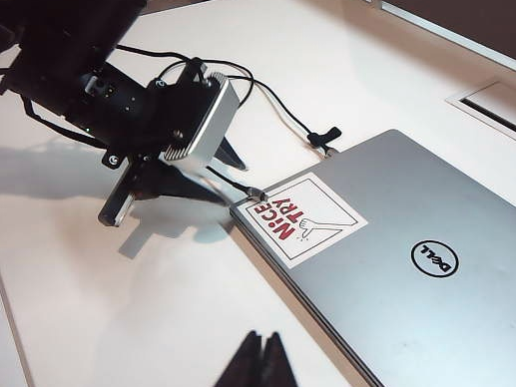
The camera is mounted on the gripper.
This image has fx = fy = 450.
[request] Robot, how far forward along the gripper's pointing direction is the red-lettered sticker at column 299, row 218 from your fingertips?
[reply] 0.280 m.
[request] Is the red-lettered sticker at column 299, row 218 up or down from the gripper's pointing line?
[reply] Down.
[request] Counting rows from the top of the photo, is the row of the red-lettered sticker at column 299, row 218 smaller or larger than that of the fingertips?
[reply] Smaller.
